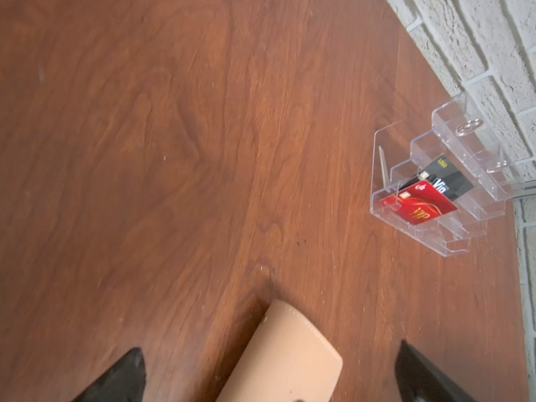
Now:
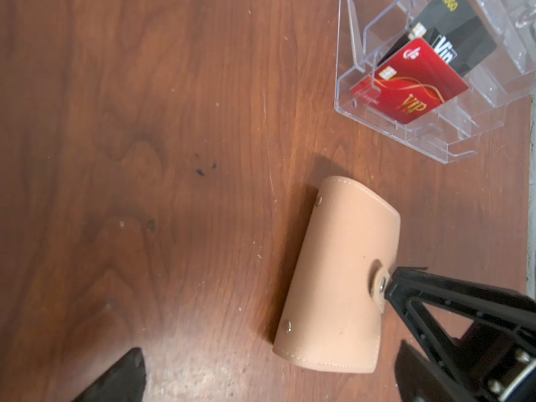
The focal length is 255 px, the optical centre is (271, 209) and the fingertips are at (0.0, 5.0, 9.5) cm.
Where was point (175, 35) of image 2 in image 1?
[294, 169]
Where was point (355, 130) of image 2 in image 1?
[382, 226]
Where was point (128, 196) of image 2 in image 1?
[266, 252]
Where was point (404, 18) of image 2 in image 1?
[416, 167]
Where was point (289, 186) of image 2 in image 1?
[342, 259]
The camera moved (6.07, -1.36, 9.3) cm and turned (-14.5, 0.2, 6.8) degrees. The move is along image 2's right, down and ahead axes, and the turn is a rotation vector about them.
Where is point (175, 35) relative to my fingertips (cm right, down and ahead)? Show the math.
Same point in image 1: (294, 169)
Lens distortion: small
With the camera's turn undone = (294, 169) rotated by (14.5, -0.2, -6.8) degrees = (286, 96)
Shift in x = 286 - 175 = 111 px
Pixels from centre = 286 - 271 = 15 px
Depth = (focal length * move right - pixels from centre * move ahead) / shift = (255 * 6.07 - 15 * 9.3) / 111 = (1547.85 - 139.5) / 111 = 1408.35 / 111 = 12.7 cm
Right of the camera: about -4.8 cm
Down from the camera: about -8.2 cm
Offset = (right, down, depth) - fingertips = (-4.8, -8.2, 12.7) - (0.0, 5.0, 9.5) = (-4.8, -13.2, 3.2) cm
Between the fingers? no
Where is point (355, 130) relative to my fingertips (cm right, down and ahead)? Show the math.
Same point in image 1: (382, 226)
Lens distortion: small
With the camera's turn undone = (382, 226) rotated by (14.5, -0.2, -6.8) degrees = (381, 147)
Shift in x = 381 - 355 = 26 px
Pixels from centre = 381 - 271 = 110 px
Depth = (focal length * move right - pixels from centre * move ahead) / shift = (255 * 6.07 - 110 * 9.3) / 26 = (1547.85 - 1023) / 26 = 524.85 / 26 = 20.2 cm
Right of the camera: about 6.6 cm
Down from the camera: about -5.9 cm
Offset = (right, down, depth) - fingertips = (6.6, -5.9, 20.2) - (0.0, 5.0, 9.5) = (6.6, -10.9, 10.7) cm
Between the fingers? no
